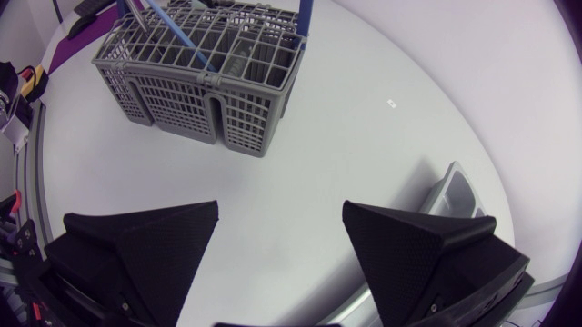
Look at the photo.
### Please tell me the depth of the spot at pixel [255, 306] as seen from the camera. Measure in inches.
6.8

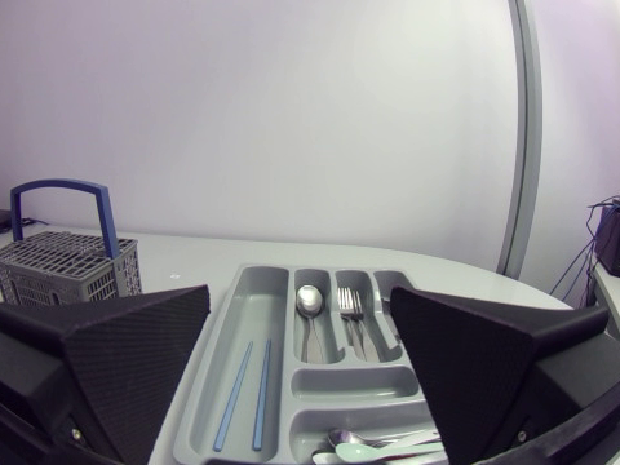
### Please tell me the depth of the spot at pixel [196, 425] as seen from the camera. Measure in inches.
7.9

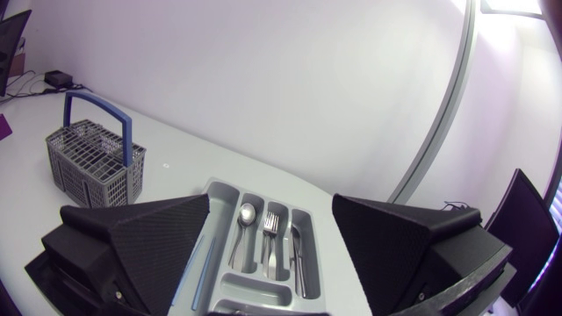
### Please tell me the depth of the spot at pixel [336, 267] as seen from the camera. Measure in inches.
16.8

